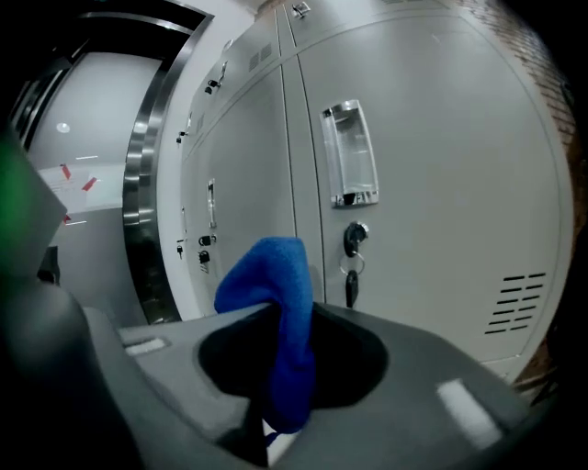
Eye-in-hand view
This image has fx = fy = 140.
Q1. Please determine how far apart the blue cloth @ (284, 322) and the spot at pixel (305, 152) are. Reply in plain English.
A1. The distance is about 15.9cm.

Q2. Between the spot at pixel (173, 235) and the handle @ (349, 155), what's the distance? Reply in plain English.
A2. Close to 65.6cm.

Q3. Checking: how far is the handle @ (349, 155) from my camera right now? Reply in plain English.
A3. Roughly 11.2cm from the viewpoint.

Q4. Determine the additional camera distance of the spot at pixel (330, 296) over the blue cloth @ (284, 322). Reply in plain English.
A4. The spot at pixel (330, 296) sits 5.2cm further back.

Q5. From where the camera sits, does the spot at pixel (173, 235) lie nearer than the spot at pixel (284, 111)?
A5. No

